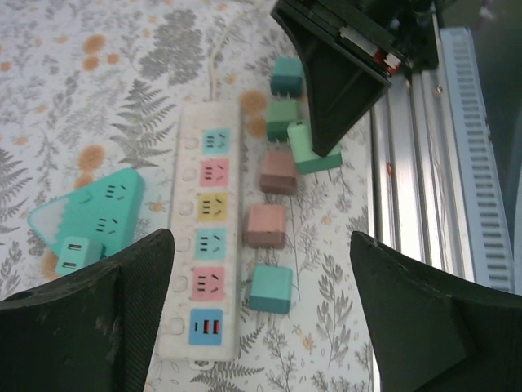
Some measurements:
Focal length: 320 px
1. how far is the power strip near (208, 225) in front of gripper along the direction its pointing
Estimated 12.2 centimetres.
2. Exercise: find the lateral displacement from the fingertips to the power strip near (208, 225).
5.7 centimetres to the left, roughly.
